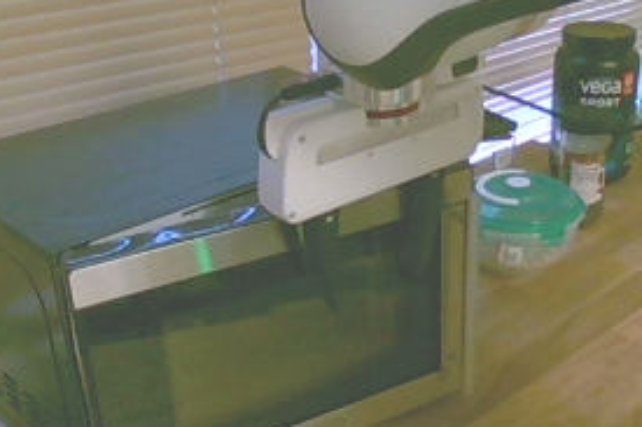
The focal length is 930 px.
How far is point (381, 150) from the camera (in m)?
0.694
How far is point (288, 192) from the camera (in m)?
0.647
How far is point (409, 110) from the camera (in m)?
0.680
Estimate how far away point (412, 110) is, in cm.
68.2
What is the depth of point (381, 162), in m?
0.698
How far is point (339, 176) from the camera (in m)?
0.674
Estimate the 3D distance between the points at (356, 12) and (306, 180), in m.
0.180
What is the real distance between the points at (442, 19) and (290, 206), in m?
0.219
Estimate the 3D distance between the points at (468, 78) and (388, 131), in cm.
7.4
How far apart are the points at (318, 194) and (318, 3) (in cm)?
18.2
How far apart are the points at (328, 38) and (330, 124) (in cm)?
13.3
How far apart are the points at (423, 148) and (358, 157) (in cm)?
6.6
